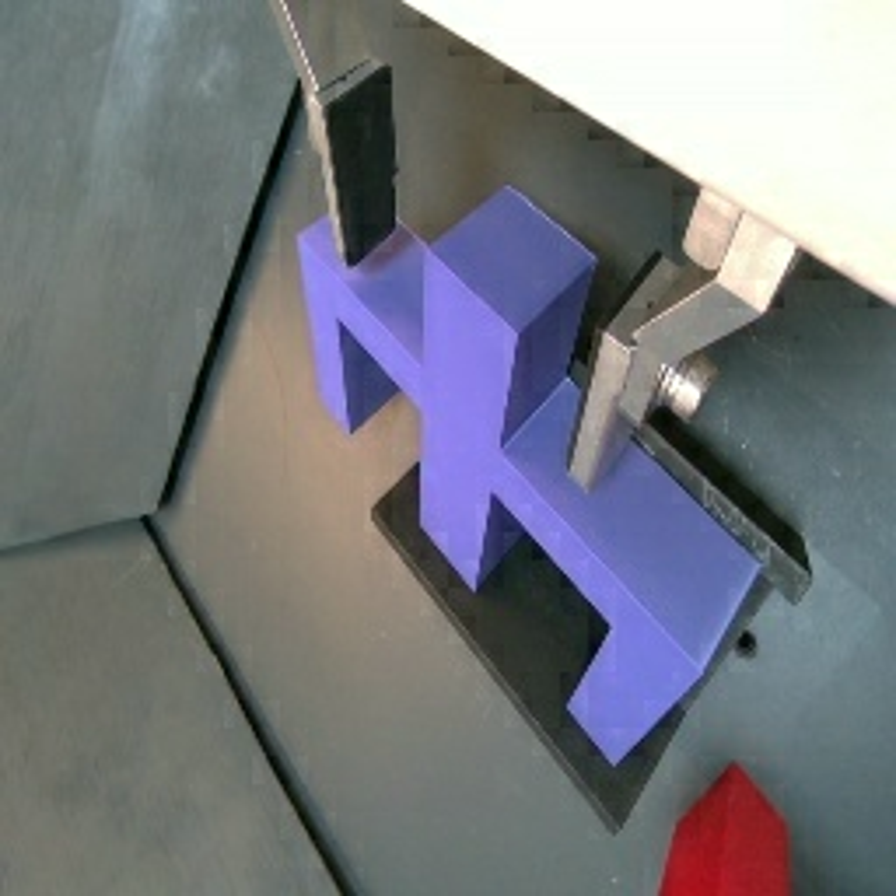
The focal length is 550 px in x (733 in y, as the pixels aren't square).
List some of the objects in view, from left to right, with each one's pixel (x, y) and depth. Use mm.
- black rectangular plate: [533, 631]; 197 mm
- red block: [733, 841]; 153 mm

